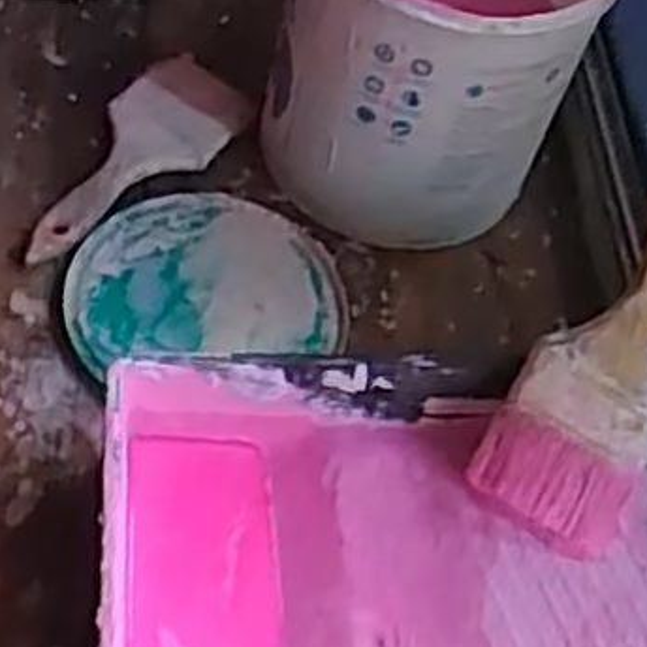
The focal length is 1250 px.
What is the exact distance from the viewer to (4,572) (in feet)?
2.01

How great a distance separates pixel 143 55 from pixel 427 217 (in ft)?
0.76

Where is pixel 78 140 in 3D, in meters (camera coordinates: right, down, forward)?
(-0.157, -0.118, 0.789)

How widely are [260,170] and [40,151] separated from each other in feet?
0.46

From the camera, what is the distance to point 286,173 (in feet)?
2.56

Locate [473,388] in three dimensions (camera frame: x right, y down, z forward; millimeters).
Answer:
(75, 33, 650)

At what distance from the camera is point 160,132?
30.70 inches

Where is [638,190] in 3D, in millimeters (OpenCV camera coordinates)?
(201, -86, 831)

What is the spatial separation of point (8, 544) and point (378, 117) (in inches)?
12.04

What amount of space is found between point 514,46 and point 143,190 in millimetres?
244

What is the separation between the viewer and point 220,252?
2.438 feet

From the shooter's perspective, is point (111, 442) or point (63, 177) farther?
point (63, 177)

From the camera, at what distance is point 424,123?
69.7 centimetres

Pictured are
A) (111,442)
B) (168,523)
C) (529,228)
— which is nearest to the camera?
(111,442)

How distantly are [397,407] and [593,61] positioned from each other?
32.4cm

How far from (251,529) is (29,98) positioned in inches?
13.56

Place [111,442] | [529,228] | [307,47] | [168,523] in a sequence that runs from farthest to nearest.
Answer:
[529,228]
[307,47]
[168,523]
[111,442]

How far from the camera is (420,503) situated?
0.63 metres

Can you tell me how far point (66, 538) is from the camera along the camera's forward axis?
2.060 ft

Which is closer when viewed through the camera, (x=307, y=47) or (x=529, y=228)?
(x=307, y=47)

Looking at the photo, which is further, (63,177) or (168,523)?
(63,177)

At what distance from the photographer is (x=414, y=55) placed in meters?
0.66

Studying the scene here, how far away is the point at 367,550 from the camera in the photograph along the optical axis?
61.6 centimetres
